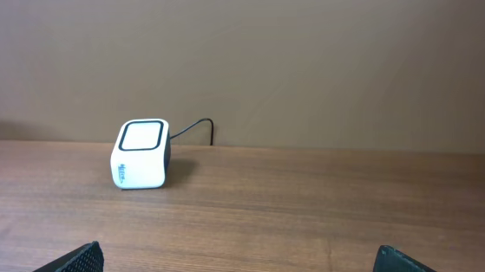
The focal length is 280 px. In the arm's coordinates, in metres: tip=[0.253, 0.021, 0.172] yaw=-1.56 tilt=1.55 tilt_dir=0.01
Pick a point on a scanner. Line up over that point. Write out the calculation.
Scanner: pixel (141, 155)
Where the gripper would land: below the picture
Gap right in the picture: about -0.162 m
Gap up in the picture: about 0.348 m
Picture right, in the arm's axes = (cos(yaw), sin(yaw)) = (cos(-1.56), sin(-1.56)) = (0.011, -1.000)
Picture up, in the arm's axes = (-sin(yaw), cos(yaw)) = (1.000, 0.011)
Move = gap right * picture right + gap up * picture up = -0.162 * (0.011, -1.000) + 0.348 * (1.000, 0.011) = (0.346, 0.166) m
New position = tip + move = (0.253, 0.021) + (0.346, 0.166) = (0.599, 0.187) m
Distance to move = sqrt(0.346^2 + 0.166^2) = 0.384 m
Lined up before moving (within 0.02 m)? 0.384 >= 0.02, so no
